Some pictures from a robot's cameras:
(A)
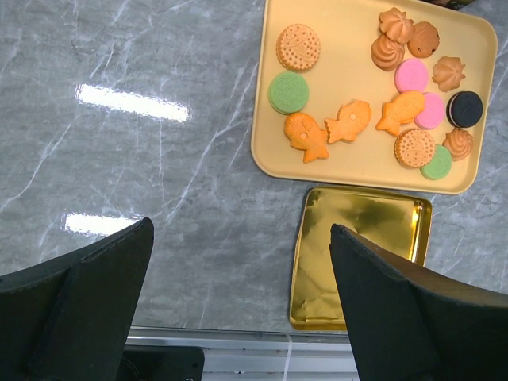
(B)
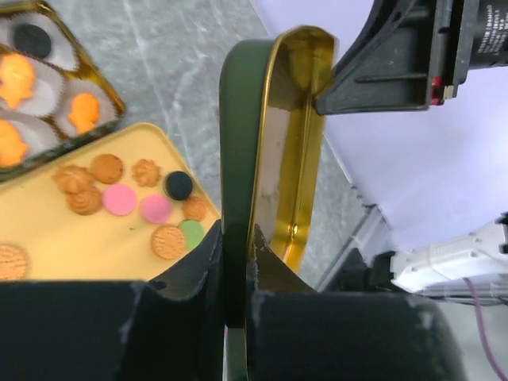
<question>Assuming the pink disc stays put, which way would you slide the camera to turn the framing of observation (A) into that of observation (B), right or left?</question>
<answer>right</answer>
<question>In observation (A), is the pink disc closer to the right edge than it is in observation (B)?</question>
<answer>yes</answer>
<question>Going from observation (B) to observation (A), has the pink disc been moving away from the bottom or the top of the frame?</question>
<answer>the bottom</answer>
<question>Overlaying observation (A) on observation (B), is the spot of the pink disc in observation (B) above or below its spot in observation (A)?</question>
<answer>below</answer>
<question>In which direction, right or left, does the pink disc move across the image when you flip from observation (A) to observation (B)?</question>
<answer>left</answer>
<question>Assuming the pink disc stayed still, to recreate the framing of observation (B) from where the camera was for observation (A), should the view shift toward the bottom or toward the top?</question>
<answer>toward the top</answer>
